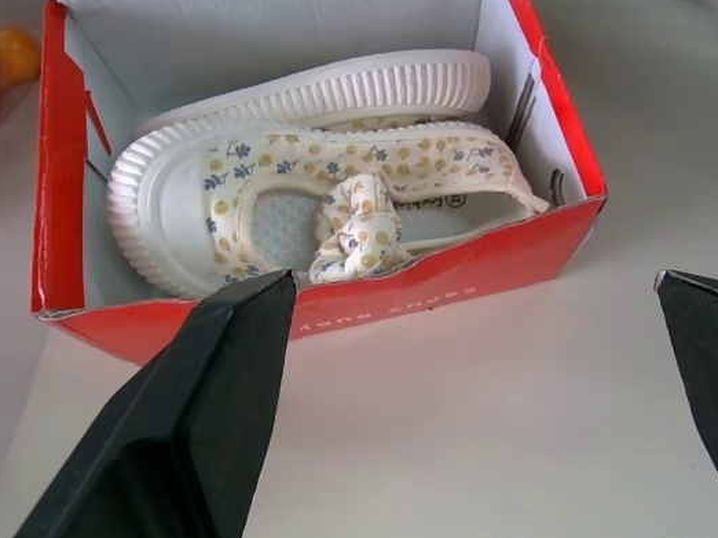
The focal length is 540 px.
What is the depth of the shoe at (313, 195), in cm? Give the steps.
True size ~ 15.6 cm
Edges: (110, 218), (521, 172)
Apparent size = sqrt((521 - 110)**2 + (218 - 172)**2) = 414 px
Depth = focal length * true size / apparent size = 540 * 15.6 / 414 = 20.3 cm
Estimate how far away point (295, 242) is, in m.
0.210
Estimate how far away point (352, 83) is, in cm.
22.7
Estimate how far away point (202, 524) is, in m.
0.065
